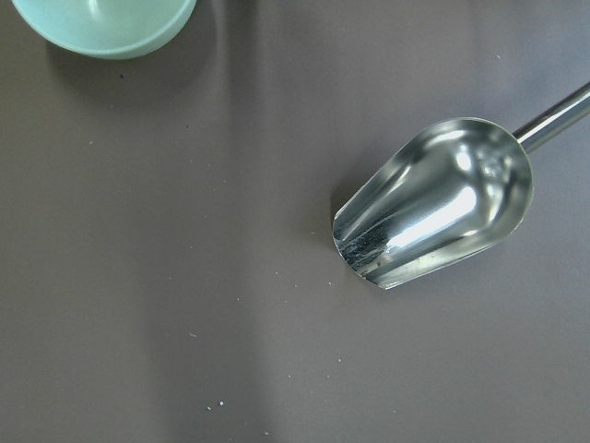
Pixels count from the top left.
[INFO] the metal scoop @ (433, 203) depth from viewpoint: 318 mm.
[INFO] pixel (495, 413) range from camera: 349 mm.
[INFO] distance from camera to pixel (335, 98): 341 mm.
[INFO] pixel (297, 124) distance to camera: 342 mm.
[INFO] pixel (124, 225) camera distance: 344 mm.
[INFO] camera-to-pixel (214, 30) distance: 340 mm.
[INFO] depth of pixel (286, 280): 346 mm.
